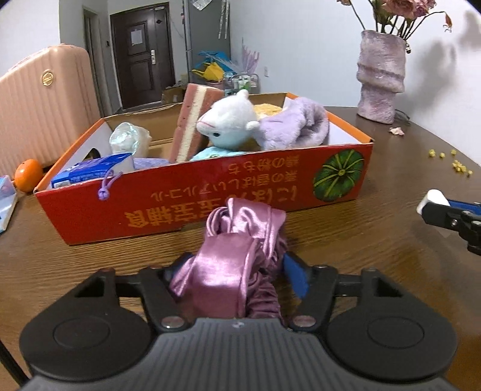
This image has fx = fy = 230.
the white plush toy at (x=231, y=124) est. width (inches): 2
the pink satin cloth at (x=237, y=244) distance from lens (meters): 0.12
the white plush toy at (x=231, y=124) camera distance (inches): 8
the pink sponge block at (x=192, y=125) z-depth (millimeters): 237
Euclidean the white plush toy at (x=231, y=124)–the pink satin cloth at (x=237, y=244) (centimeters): 13
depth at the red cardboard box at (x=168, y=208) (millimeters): 178
